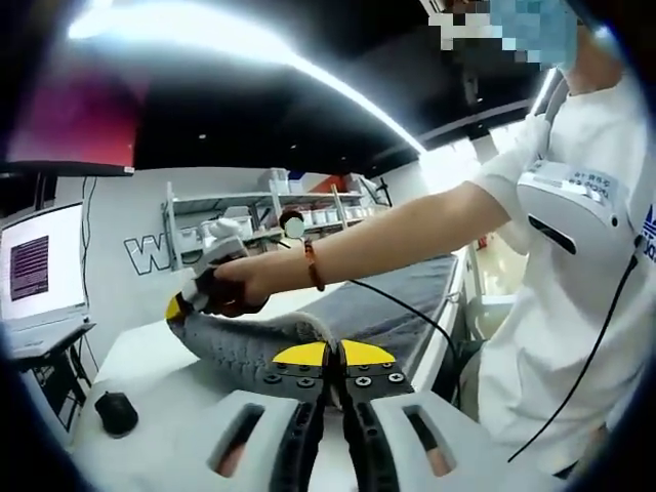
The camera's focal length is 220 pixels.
Q: Give me the range from the camera to the spot at (306, 174). Use a full sentence.
A: The camera is separated from the spot at (306, 174) by 4.60 m.
Q: Which of the spot at (248, 70) and the spot at (433, 209) is at the greater distance from the camera? Use a full sentence.
A: In this photo, of the spot at (248, 70) and the spot at (433, 209), the more distant one is the spot at (248, 70).
Q: quick q: the spot at (387, 90) farther from cam than the spot at (232, 313)? (Y/N)
A: Y
Q: For my depth test, please say which of the spot at (223, 272) and the spot at (415, 74) is the farther object. Use a full sentence.
A: Of the spot at (223, 272) and the spot at (415, 74), the one farther from the camera is the spot at (415, 74).
